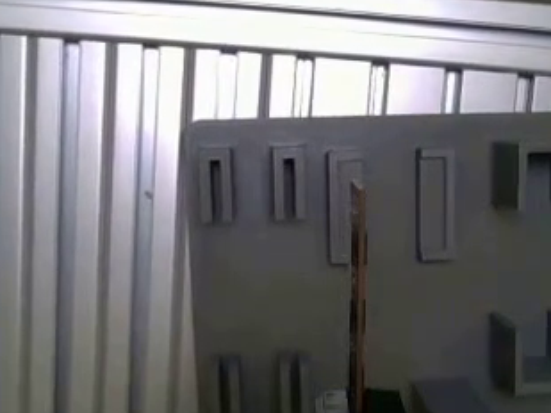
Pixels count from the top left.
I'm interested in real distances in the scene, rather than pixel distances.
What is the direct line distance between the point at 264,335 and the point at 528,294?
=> The Euclidean distance from the point at 264,335 to the point at 528,294 measures 145 millimeters.
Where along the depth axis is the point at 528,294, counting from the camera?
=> The camera is separated from the point at 528,294 by 378 millimeters.
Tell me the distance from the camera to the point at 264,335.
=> The point at 264,335 lies at roughly 374 millimeters from the camera.
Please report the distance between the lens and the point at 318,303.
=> The camera is separated from the point at 318,303 by 373 millimeters.
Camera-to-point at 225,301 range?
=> The distance from the camera to the point at 225,301 is 372 millimeters.
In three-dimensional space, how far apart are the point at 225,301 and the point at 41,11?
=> The point at 225,301 and the point at 41,11 sit about 175 millimeters from each other.
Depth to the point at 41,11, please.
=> The camera is separated from the point at 41,11 by 360 millimeters.
